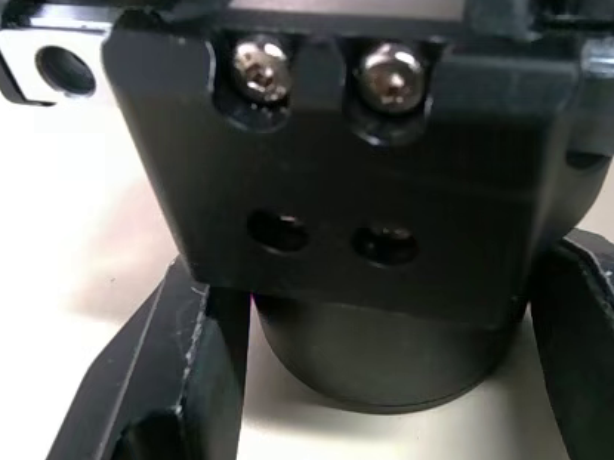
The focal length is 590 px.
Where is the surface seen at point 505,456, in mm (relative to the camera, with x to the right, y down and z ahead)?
(29, 33, 85)

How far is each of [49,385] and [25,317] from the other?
0.049 ft

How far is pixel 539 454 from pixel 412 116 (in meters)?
0.06

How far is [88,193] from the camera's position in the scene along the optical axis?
4.79 inches

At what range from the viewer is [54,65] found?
6.4 centimetres

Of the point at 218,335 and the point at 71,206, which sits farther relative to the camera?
the point at 71,206

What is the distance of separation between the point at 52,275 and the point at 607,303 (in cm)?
9.2

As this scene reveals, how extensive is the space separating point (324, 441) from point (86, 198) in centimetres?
6.9

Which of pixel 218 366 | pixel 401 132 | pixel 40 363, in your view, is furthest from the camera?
pixel 40 363

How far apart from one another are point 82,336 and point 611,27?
0.09 meters

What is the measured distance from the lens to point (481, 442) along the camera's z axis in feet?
0.28

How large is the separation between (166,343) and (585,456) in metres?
0.05

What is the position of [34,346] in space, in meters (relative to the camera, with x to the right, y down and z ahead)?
(-0.045, 0.019, 0.100)

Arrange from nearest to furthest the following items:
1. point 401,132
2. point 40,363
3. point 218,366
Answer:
point 401,132 → point 218,366 → point 40,363

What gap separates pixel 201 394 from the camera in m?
0.06

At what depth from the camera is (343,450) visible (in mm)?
87

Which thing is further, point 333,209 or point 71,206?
point 71,206

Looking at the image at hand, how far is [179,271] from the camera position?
7.5 centimetres

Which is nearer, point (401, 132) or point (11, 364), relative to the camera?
point (401, 132)

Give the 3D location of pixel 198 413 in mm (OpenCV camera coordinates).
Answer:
(-11, 19, 62)

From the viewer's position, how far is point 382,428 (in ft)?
0.29

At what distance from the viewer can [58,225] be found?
0.384 feet

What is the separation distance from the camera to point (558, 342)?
2.92 inches
